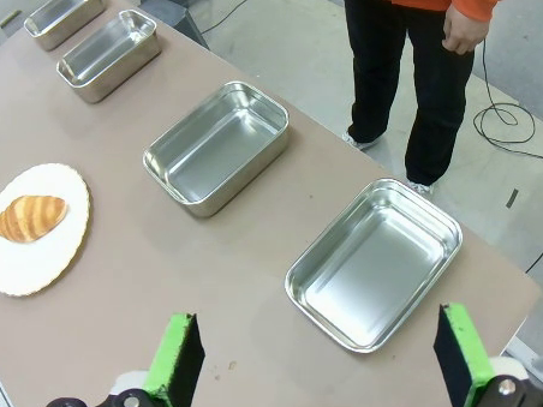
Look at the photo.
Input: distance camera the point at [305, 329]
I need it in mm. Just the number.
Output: 478
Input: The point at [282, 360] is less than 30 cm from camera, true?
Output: no
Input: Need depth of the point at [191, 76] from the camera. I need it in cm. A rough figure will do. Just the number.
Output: 70
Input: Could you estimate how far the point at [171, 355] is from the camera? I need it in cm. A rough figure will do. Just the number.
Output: 12
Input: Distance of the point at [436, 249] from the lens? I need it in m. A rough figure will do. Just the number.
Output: 0.49
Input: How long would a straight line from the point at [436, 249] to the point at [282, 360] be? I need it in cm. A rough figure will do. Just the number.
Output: 22
